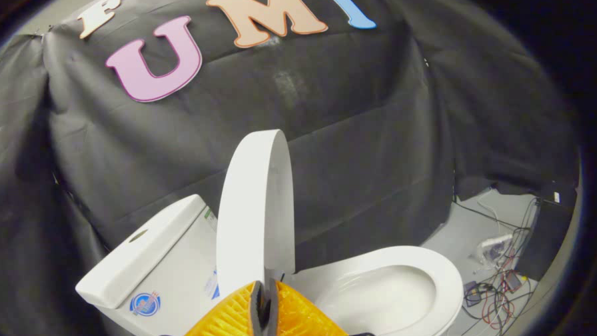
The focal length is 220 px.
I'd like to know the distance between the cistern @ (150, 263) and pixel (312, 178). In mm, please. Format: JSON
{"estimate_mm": 555}
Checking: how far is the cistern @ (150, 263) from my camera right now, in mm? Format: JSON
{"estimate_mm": 221}
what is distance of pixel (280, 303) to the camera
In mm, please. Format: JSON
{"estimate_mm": 96}
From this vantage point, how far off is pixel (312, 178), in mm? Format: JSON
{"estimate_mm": 705}
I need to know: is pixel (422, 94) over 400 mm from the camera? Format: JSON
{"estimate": true}
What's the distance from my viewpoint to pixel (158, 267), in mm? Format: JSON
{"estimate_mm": 230}
